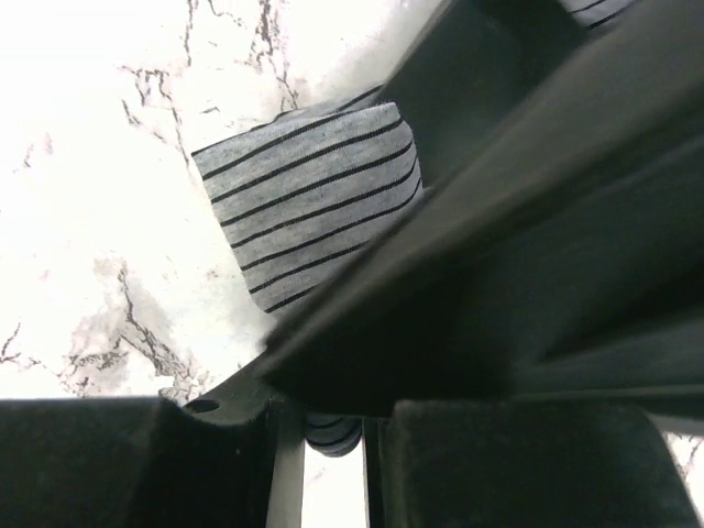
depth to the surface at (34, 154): 0.122 m
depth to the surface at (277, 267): 0.104 m
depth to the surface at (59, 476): 0.031 m
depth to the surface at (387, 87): 0.121 m
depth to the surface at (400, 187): 0.099 m
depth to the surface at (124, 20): 0.115 m
